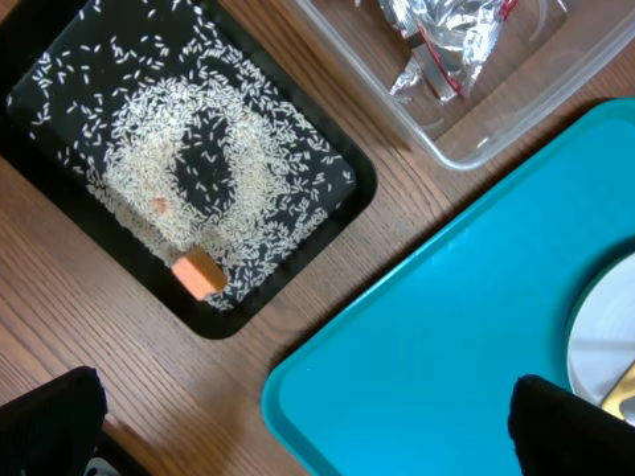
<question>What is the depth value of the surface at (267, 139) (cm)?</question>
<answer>It's roughly 34.2 cm from the lens.</answer>
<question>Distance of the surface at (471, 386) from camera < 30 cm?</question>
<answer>no</answer>
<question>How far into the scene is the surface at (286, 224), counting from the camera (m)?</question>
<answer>It's about 0.355 m away.</answer>
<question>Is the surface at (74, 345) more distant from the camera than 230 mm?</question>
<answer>yes</answer>
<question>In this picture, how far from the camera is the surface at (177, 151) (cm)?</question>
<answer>34.1 cm or so.</answer>
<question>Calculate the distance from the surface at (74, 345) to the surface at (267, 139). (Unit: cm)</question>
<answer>I'd say 24.4 cm.</answer>
